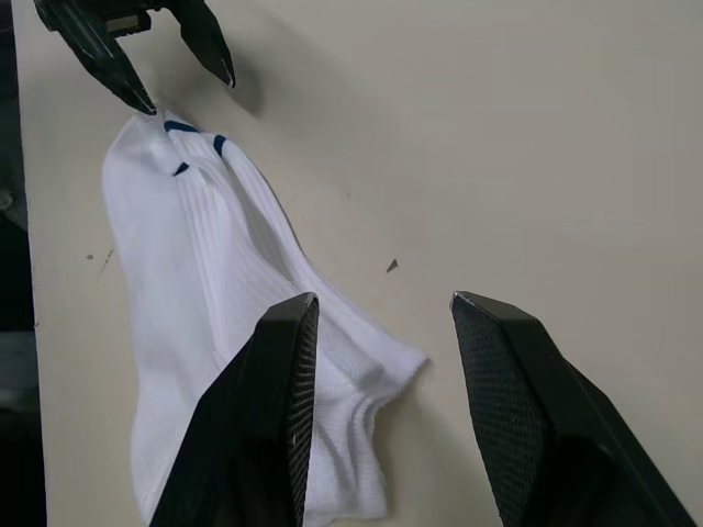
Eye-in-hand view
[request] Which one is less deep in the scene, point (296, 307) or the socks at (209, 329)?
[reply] Point (296, 307)
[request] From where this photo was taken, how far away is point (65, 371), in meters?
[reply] About 0.192 m
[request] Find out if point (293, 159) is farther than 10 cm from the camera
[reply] Yes
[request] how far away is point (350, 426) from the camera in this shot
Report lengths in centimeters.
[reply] About 14.7 cm
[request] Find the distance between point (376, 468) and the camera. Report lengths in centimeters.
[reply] About 13.9 cm
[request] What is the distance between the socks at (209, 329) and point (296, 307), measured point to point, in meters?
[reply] About 0.107 m
